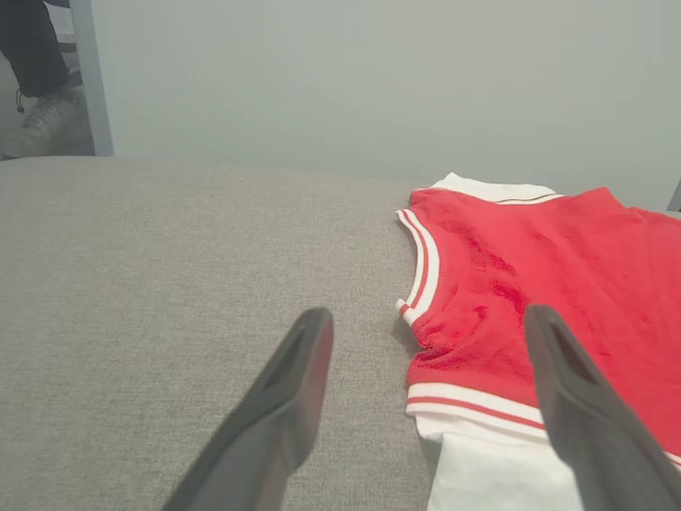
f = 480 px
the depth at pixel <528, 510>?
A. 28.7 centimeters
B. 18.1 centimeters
B. 18.1 centimeters
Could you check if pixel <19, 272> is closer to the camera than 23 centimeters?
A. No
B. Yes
A. No
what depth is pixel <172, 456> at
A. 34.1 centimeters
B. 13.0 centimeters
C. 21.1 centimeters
C. 21.1 centimeters
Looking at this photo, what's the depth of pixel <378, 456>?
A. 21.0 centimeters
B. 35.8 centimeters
A. 21.0 centimeters
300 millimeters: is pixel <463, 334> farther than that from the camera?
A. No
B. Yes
A. No
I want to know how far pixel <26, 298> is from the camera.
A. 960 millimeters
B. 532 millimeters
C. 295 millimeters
C. 295 millimeters
